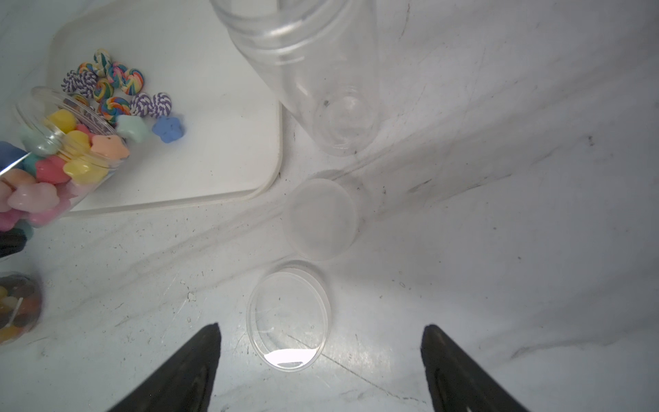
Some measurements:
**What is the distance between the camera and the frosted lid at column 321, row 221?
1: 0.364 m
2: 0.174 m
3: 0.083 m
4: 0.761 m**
2

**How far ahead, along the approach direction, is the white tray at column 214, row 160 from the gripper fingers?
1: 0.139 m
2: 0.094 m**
1

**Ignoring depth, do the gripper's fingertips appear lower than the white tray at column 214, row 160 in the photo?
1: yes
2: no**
1

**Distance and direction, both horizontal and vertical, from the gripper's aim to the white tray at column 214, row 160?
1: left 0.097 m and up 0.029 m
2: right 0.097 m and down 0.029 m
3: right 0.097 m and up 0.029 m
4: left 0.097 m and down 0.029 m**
1

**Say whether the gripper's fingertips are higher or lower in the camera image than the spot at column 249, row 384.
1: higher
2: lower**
1

